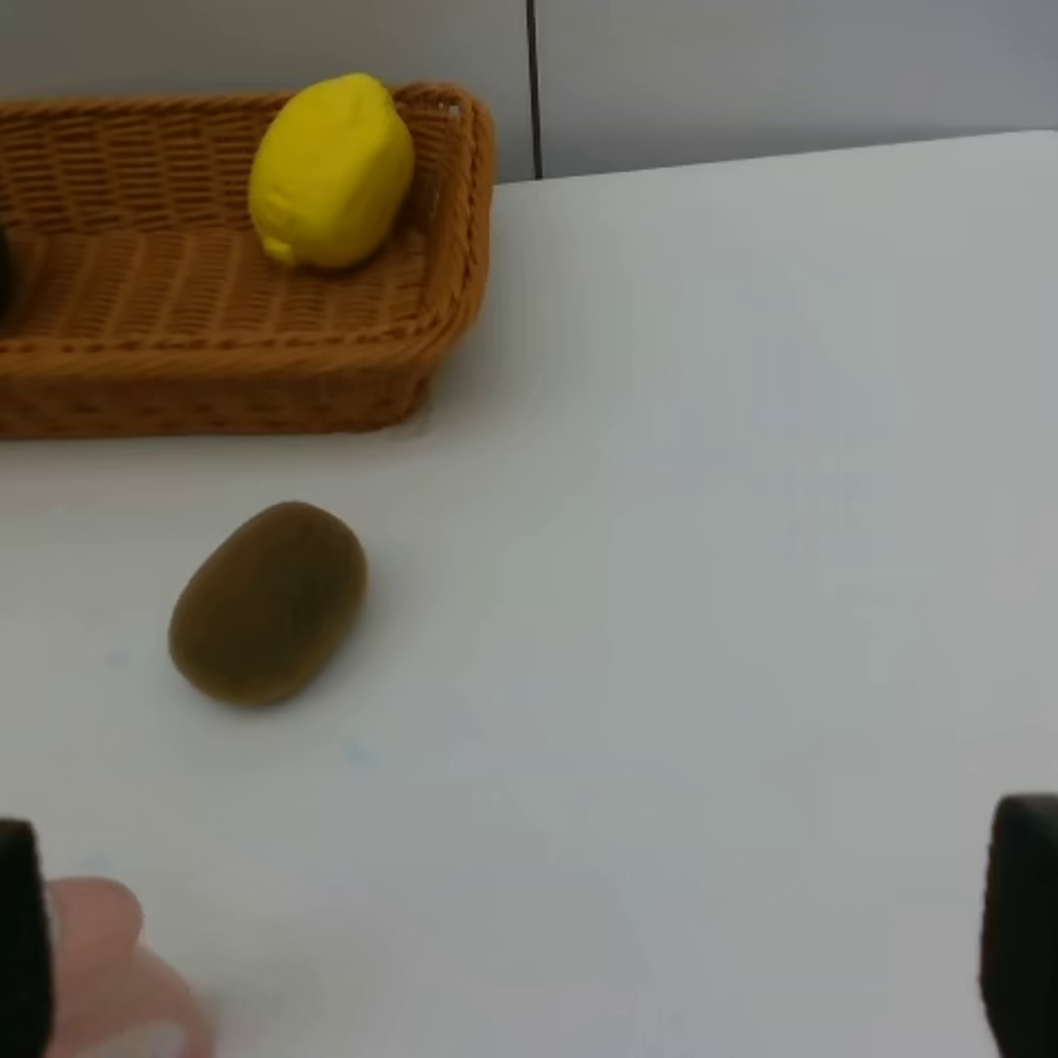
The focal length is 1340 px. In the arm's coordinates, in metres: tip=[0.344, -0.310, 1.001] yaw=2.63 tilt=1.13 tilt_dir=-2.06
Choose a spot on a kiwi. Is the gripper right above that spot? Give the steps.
Kiwi: at (267, 602)
Going straight down, the gripper lands: below the image
Error right in the image: about -0.076 m
Error up in the image: about 0.231 m
Image right, in the arm's axes = (cos(yaw), sin(yaw)) = (cos(2.63), sin(2.63)) = (-0.872, 0.490)
Image up, in the arm's axes = (-sin(yaw), cos(yaw)) = (-0.490, -0.872)
Move = error right * image right + error up * image up = -0.076 * (-0.872, 0.490) + 0.231 * (-0.490, -0.872) = (-0.047, -0.239) m
New position = tip + move = (0.344, -0.310) + (-0.047, -0.239) = (0.297, -0.549) m
Distance to move = sqrt((-0.047)^2 + (-0.239)^2) = 0.244 m
Lined up (within 0.02 m)? 0.244 >= 0.02, so no
